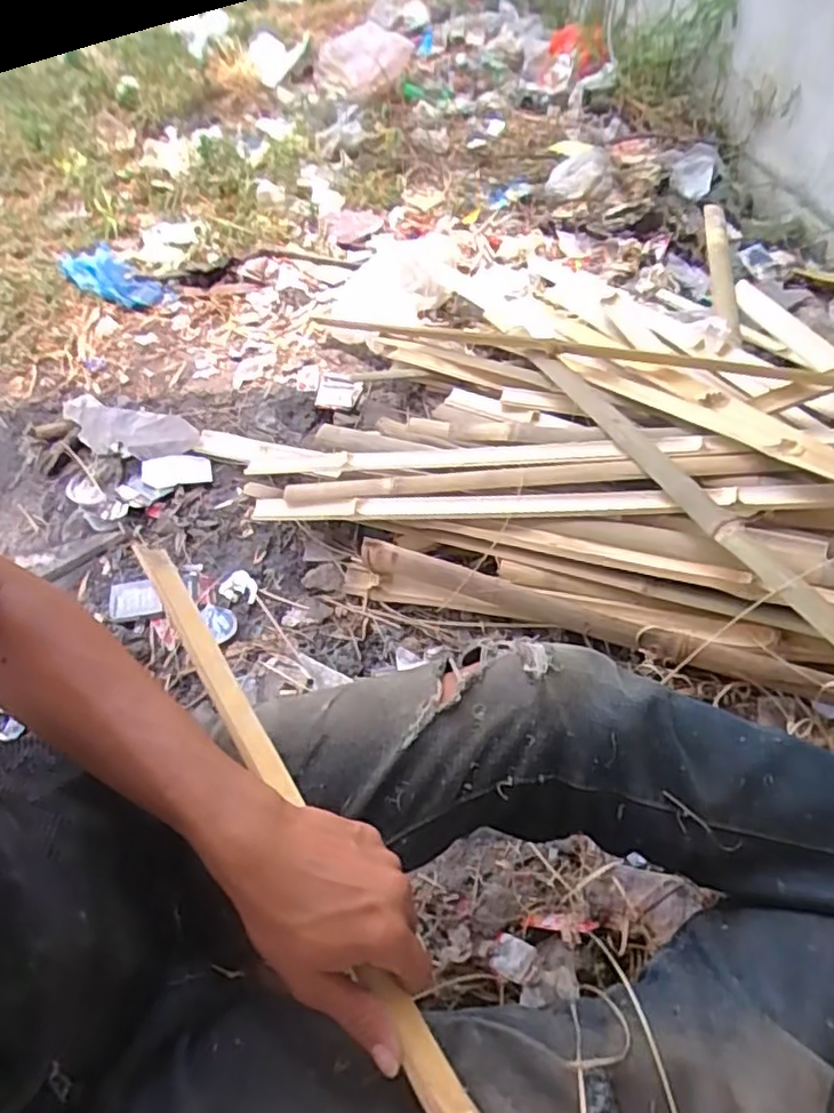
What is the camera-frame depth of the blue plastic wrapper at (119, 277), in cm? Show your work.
Edge pixels: (68, 255), (147, 309)
Physical span parallel to the image plane ≈ 19.1 cm
Span in pixels = sqrt((147 - 68)^2 + (309 - 255)^2) = 96 px
Focal length ≈ 670 px
Distance = focal length * physical span / span in pixels = 670 * 19.1 / 96 = 133.3 cm
